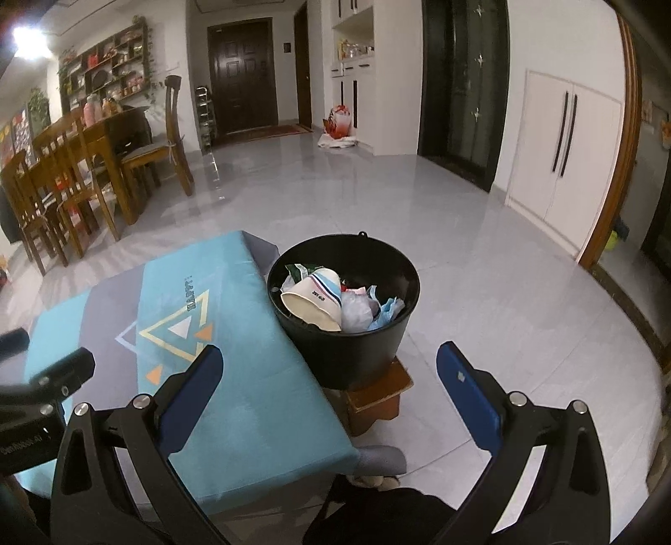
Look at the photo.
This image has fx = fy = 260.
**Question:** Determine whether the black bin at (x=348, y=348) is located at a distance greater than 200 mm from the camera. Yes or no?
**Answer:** yes

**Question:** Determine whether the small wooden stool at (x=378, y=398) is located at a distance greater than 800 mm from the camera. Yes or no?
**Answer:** no

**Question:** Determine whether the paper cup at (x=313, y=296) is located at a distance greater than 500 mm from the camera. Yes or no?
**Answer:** no

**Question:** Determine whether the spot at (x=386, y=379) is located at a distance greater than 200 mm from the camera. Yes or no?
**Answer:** yes

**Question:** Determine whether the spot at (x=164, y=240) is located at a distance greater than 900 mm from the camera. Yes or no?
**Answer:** yes

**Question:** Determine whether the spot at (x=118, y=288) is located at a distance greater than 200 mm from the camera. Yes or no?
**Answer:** yes

